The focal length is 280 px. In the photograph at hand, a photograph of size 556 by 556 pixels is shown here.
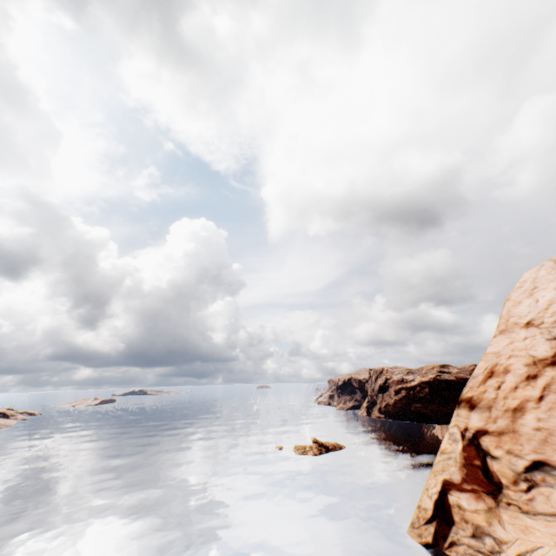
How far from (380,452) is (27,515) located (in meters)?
51.7

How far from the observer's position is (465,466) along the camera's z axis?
2795cm

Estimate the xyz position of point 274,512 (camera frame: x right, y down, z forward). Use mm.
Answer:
(-426, 25584, 30266)

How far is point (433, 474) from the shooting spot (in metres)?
28.8

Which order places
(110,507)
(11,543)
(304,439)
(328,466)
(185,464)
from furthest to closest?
(304,439), (185,464), (328,466), (110,507), (11,543)

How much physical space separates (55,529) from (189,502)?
13152 mm

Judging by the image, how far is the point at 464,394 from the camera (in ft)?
112

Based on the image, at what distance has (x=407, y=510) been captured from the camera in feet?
98.4

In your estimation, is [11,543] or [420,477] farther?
[420,477]

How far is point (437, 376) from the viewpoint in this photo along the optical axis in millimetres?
73312

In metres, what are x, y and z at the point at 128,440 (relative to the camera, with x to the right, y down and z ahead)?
(-36.52, 39.49, 67.75)

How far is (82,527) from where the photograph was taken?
28359 millimetres

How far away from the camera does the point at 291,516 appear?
96.6 feet

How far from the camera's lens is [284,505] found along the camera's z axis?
32.0 meters

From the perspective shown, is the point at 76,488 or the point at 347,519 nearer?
the point at 347,519

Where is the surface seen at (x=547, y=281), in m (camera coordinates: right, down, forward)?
(32.51, 0.47, 33.50)

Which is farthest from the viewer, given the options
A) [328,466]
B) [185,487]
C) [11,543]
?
[328,466]

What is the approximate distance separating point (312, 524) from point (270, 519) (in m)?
4.35

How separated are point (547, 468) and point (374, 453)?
100 ft

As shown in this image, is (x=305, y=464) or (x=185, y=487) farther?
(x=305, y=464)

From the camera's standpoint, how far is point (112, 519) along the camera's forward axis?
2973 cm

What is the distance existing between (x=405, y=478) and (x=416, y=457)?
37.1 ft

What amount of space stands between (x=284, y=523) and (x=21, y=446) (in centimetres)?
7101
